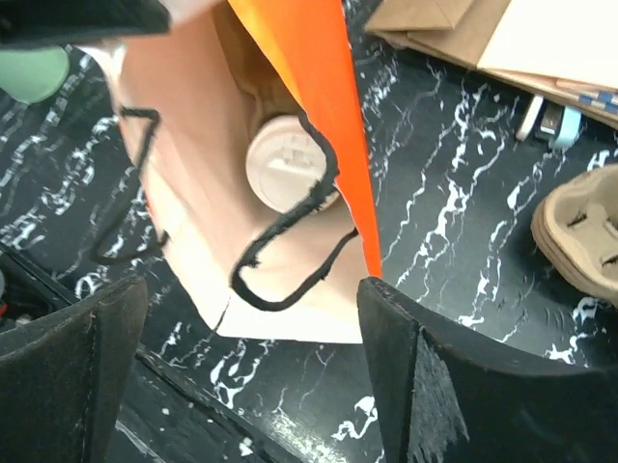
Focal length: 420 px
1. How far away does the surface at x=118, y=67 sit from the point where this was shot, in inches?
~8.6 inches
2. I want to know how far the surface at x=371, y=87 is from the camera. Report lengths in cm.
~52.0 centimeters
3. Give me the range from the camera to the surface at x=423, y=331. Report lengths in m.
~0.094 meters
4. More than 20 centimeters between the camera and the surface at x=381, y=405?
no
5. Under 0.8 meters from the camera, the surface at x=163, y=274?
yes
